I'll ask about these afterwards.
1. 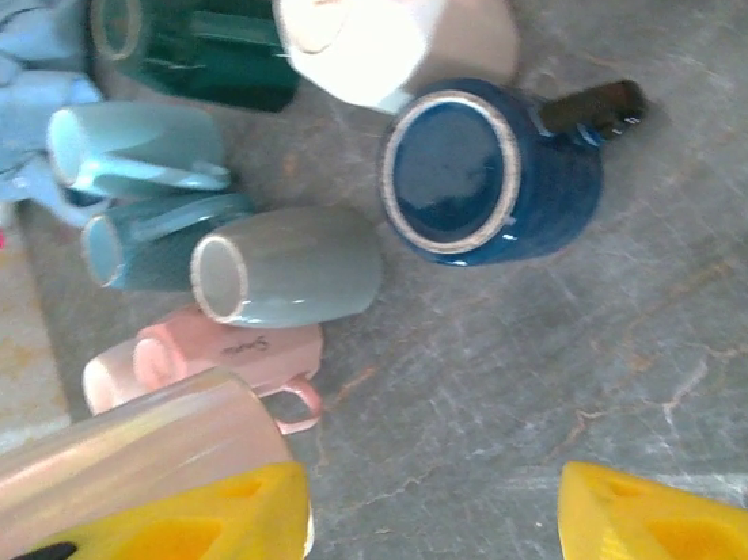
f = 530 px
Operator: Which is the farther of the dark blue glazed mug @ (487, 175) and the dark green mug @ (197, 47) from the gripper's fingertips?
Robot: the dark green mug
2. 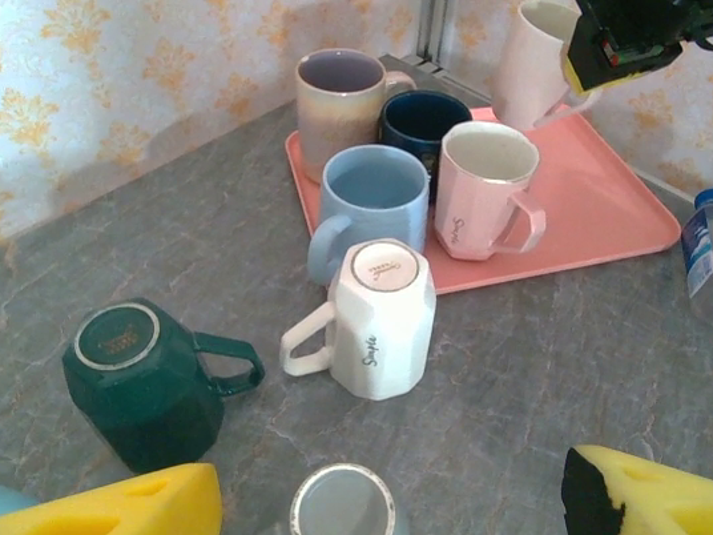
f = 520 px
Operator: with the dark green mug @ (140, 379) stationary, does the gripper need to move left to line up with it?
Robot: yes
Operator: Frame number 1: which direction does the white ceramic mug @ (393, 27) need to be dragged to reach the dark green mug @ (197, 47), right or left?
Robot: left
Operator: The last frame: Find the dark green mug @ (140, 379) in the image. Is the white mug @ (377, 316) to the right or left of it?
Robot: right
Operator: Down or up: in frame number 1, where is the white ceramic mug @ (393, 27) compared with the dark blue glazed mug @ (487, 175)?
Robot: up
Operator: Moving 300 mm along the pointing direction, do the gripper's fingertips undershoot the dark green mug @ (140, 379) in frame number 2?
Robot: no
